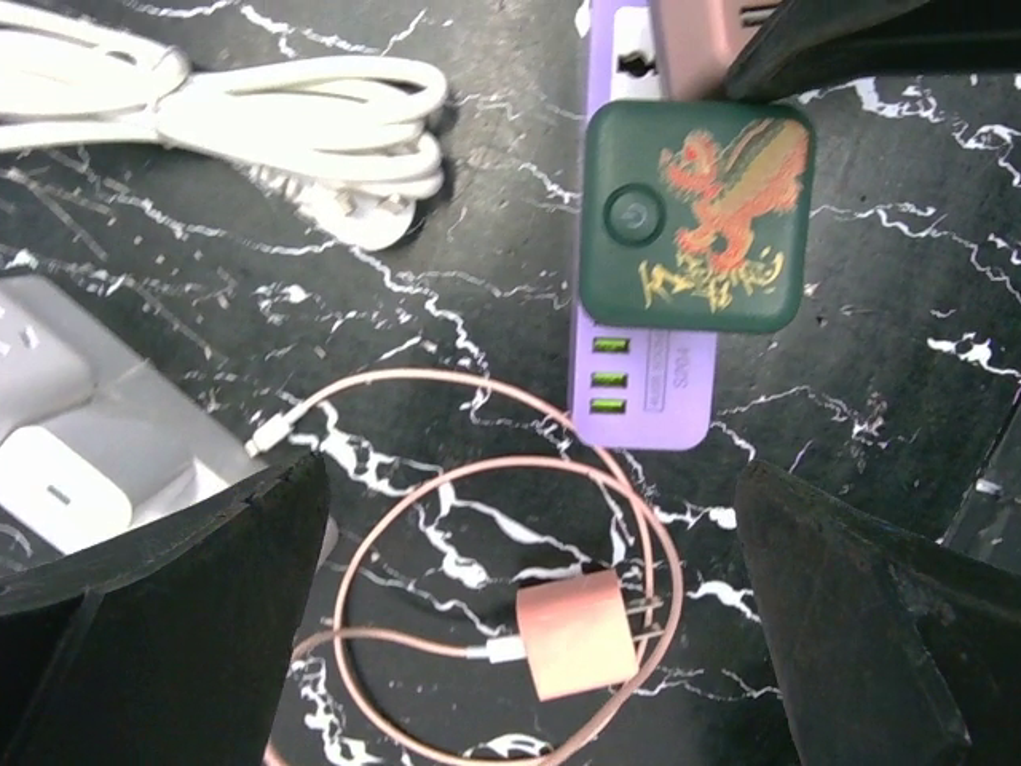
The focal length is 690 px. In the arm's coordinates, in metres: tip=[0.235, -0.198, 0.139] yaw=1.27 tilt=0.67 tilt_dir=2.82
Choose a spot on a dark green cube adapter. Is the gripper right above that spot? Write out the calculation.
Dark green cube adapter: pixel (696, 195)
Spot straight below the gripper: (528, 371)
Error right in the image ≈ 0.041 m
Error up in the image ≈ 0.060 m
Image right, in the arm's axes = (cos(yaw), sin(yaw)) = (cos(1.27), sin(1.27)) = (0.296, 0.955)
Image up, in the arm's axes = (-sin(yaw), cos(yaw)) = (-0.955, 0.296)
Move = error right × image right + error up × image up = 0.041 × (0.296, 0.955) + 0.060 × (-0.955, 0.296) = (-0.045, 0.057) m
New position = tip + move = (0.235, -0.198) + (-0.045, 0.057) = (0.190, -0.141) m
Distance to move = √((-0.045)² + 0.057²) = 0.073 m
Lined up (within 0.02 m)? 0.073 ≥ 0.02, so no
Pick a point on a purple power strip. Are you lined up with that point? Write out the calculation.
Purple power strip: pixel (640, 390)
Spot straight below the gripper: (528, 371)
Error right in the image ≈ 0.039 m
Error up in the image ≈ -0.001 m
Image right, in the arm's axes = (cos(yaw), sin(yaw)) = (cos(1.27), sin(1.27)) = (0.296, 0.955)
Image up, in the arm's axes = (-sin(yaw), cos(yaw)) = (-0.955, 0.296)
Move = error right × image right + error up × image up = 0.039 × (0.296, 0.955) + (-0.001) × (-0.955, 0.296) = (0.012, 0.037) m
New position = tip + move = (0.235, -0.198) + (0.012, 0.037) = (0.247, -0.161) m
Distance to move = √(0.012² + 0.037²) = 0.039 m
Lined up (within 0.02 m)? 0.039 ≥ 0.02, so no
